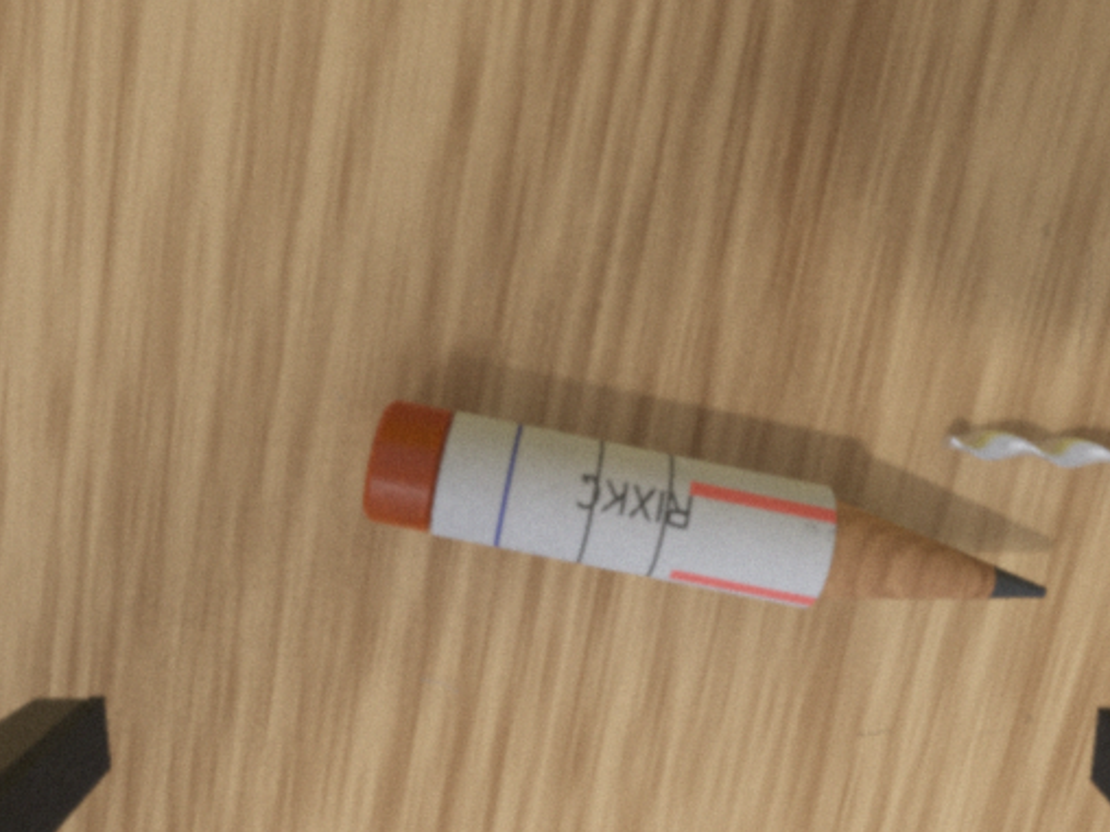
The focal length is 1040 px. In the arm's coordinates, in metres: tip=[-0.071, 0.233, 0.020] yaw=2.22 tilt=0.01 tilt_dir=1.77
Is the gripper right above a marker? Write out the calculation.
Marker: pixel (654, 514)
Where the gripper would land: (594, 560)
Offset right in the image ≈ 0.008 m
Offset up in the image ≈ 0.013 m
Image right, in the arm's axes = (cos(yaw), sin(yaw)) = (cos(2.22), sin(2.22)) = (-0.605, 0.797)
Image up, in the arm's axes = (-sin(yaw), cos(yaw)) = (-0.797, -0.605)
Move = offset right · image right + offset up · image up = 0.008 · (-0.605, 0.797) + 0.013 · (-0.797, -0.605) = (-0.015, -0.001) m
Goal = tip + move = (-0.071, 0.233) + (-0.015, -0.001) = (-0.086, 0.232) m
Length of the move = √((-0.015)² + (-0.001)²) = 0.015 m
Lined up (within 0.02 m)? 0.015 < 0.02, so yes
